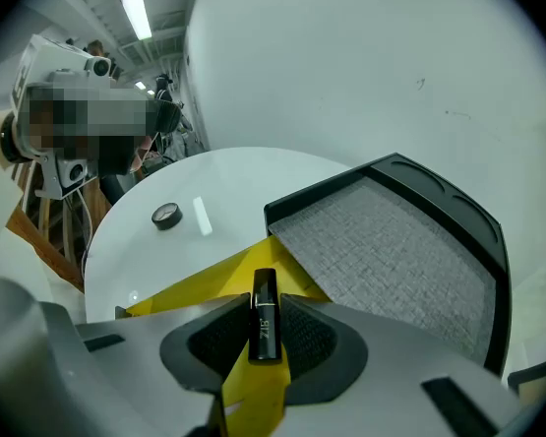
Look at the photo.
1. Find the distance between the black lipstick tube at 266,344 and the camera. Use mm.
That's 97 mm.
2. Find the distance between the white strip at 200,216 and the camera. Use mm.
That's 222 mm.
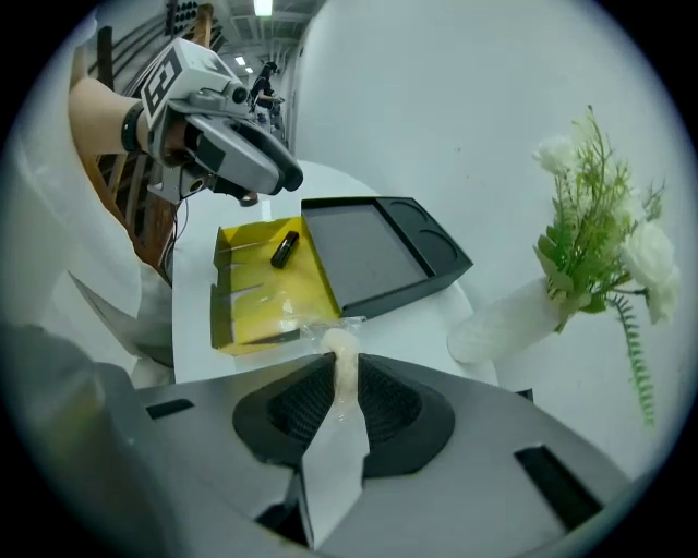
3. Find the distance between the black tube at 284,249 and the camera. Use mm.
That's 257 mm.
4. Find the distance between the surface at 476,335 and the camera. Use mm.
That's 186 mm.
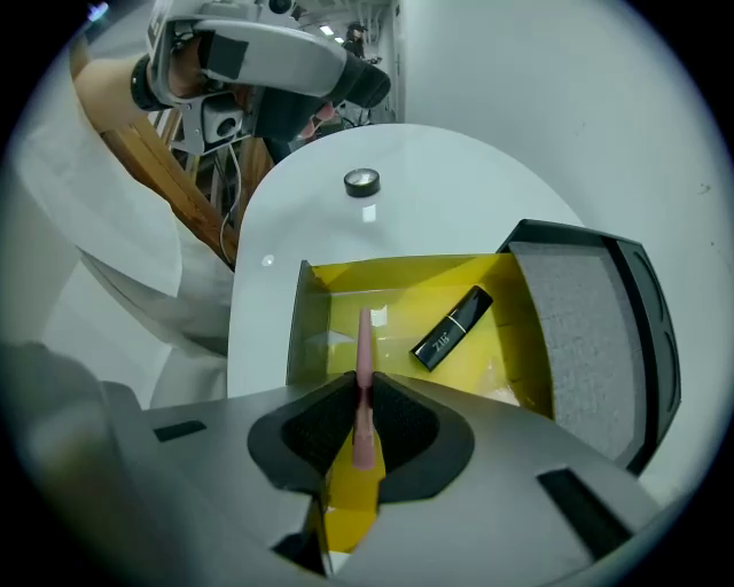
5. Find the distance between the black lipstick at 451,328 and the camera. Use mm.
That's 111 mm.
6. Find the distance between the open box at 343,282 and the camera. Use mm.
That's 138 mm.
